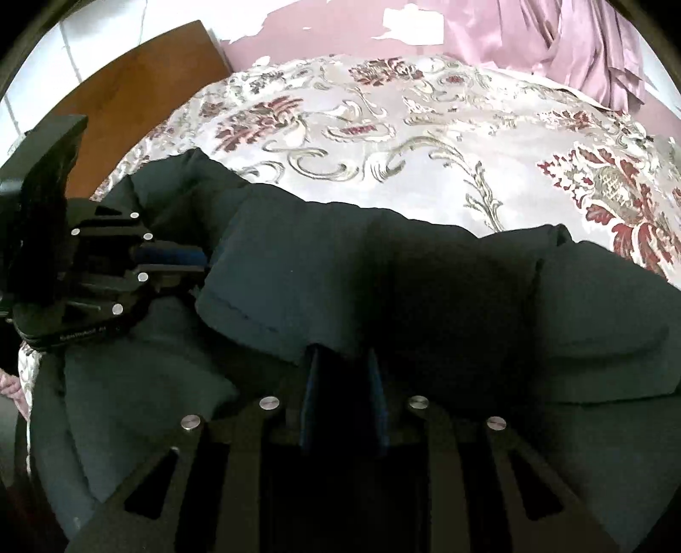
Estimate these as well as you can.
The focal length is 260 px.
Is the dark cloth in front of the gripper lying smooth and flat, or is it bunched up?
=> It is bunched up, with thick folds and creases.
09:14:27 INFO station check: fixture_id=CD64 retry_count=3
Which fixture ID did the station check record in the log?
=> The log recorded the fixture ID as CD64.
Compute the depth of pixel (x=168, y=366) in camera coordinates. (in cm) Just the number.
=> 10.0
Could you estimate how far the floral bedspread seen at (x=383, y=141) is from the camera? (in cm) Just the number.
=> 21.6
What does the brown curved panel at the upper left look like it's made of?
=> Polished wood
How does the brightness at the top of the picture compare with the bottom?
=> The top is bright, while the bottom is dark and shadowy.
How much extra distance from the camera does pixel (x=243, y=195) have compared with pixel (x=276, y=240)? (in cm) Just the number.
=> 2.5
Depth reading at pixel (x=285, y=400)? (in cm) Just the number.
=> 7.7
